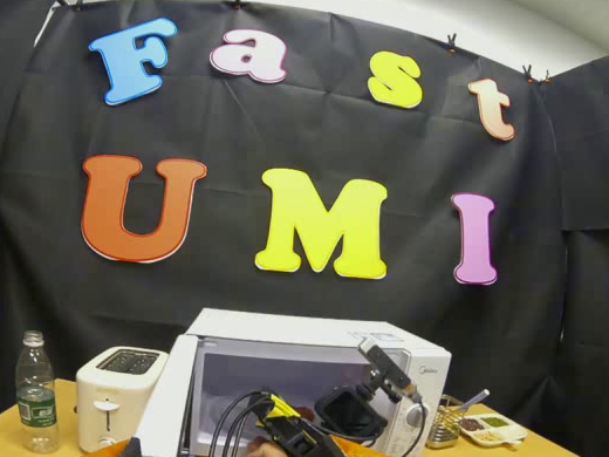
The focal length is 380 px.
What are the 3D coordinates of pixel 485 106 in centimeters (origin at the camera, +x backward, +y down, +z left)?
(-112.2, -49.0, -63.1)

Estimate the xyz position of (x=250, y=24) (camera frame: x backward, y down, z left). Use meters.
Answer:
(-0.995, -0.727, 0.132)

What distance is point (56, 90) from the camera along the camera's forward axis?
31.11 inches

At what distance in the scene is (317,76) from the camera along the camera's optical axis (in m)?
1.020

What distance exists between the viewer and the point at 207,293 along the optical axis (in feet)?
2.719

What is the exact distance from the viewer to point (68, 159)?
0.786 metres

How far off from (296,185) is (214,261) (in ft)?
0.973

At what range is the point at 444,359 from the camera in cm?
49.7

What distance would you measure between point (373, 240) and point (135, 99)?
0.748m

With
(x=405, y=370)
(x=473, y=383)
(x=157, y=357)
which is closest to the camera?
(x=405, y=370)

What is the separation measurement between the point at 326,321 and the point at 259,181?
426 millimetres

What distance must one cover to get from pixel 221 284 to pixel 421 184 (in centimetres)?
61.7

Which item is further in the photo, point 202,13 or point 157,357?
point 202,13

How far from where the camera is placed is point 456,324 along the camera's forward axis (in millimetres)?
945

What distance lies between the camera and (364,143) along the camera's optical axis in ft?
3.298

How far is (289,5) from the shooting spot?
3.456 feet

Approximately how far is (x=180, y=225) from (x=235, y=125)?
32.9 cm

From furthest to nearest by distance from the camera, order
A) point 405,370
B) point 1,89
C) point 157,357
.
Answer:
1. point 1,89
2. point 157,357
3. point 405,370

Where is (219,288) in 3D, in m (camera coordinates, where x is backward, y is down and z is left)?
(-0.838, 0.157, 0.195)

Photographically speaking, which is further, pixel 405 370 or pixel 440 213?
pixel 440 213

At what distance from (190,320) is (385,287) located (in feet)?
1.607

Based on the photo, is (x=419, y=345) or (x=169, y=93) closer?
(x=419, y=345)

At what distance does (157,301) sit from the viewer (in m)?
0.794
